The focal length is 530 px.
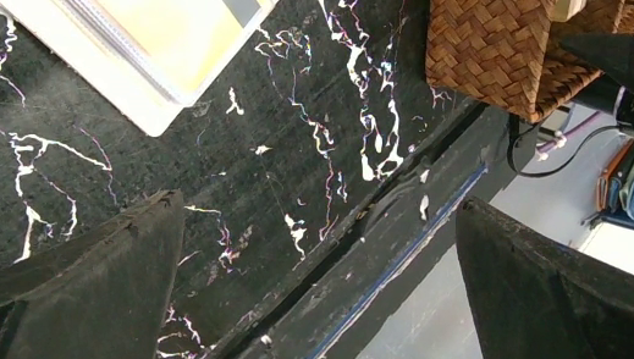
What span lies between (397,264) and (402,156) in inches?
4.21

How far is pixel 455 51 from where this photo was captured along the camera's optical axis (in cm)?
31.4

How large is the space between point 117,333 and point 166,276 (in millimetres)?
32

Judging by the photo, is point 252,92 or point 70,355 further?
point 252,92

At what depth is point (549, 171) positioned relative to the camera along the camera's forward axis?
61.4cm

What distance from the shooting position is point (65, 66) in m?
0.183

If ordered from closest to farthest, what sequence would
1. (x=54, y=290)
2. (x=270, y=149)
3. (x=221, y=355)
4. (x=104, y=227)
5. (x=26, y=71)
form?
(x=54, y=290) < (x=104, y=227) < (x=26, y=71) < (x=270, y=149) < (x=221, y=355)

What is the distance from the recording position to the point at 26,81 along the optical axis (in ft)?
0.580

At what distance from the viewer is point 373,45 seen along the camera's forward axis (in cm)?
29.8

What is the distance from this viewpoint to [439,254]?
0.487m

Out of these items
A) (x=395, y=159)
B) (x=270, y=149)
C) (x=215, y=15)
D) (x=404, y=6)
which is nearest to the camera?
(x=215, y=15)

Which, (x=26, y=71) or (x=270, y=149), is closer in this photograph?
(x=26, y=71)

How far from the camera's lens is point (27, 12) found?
16.6 cm

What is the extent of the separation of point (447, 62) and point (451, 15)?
3.1 centimetres

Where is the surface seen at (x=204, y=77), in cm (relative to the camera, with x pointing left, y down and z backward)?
(4.6, -4.2, -21.4)

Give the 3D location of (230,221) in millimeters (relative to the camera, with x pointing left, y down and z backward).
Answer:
(45, 22, -278)

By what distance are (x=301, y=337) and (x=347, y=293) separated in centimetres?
4.8

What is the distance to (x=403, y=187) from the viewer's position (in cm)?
39.9

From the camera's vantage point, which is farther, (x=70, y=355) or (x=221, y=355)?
(x=221, y=355)

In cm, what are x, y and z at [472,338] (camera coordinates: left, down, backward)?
(-19.9, 20.3, -68.7)

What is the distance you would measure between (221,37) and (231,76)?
0.027 meters

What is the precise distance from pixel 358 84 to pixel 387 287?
0.199 meters

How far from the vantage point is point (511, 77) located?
0.294m
